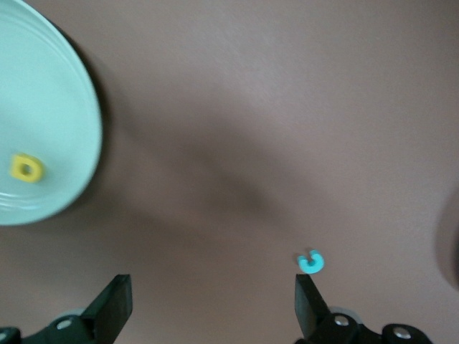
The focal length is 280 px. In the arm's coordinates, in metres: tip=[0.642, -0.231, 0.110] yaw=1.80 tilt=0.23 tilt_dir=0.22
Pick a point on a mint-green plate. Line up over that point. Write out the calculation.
Mint-green plate: at (50, 112)
Going straight down, the gripper lands at: (221, 200)
Gap right in the image ~ -0.151 m
Gap up in the image ~ 0.089 m
Image right, in the arm's axes = (cos(yaw), sin(yaw)) = (cos(1.80), sin(1.80)) = (-0.227, 0.974)
Image up, in the arm's axes = (-sin(yaw), cos(yaw)) = (-0.974, -0.227)
Move = gap right * image right + gap up * image up = -0.151 * (-0.227, 0.974) + 0.089 * (-0.974, -0.227) = (-0.052, -0.167) m
Target = tip + move = (0.642, -0.231) + (-0.052, -0.167) = (0.590, -0.398) m
Distance to move = sqrt((-0.052)**2 + (-0.167)**2) = 0.175 m
Lined up before the move (within 0.02 m)? 0.175 >= 0.02, so no
